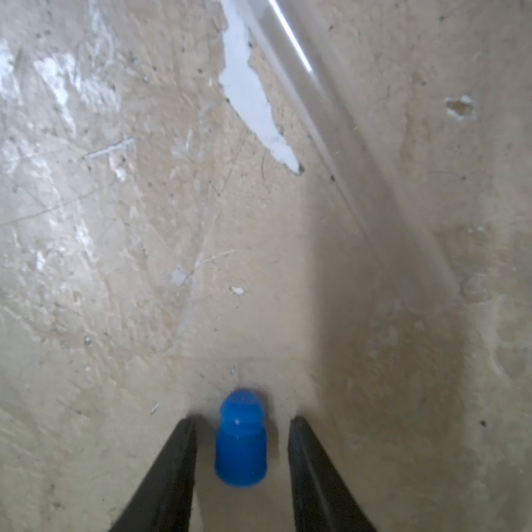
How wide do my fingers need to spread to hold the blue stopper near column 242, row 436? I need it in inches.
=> 0.6 in.
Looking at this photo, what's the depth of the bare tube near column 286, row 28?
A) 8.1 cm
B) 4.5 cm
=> A)
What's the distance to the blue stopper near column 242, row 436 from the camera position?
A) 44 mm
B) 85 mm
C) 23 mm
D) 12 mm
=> B)
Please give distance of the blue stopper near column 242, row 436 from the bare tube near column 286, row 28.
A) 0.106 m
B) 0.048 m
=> A)
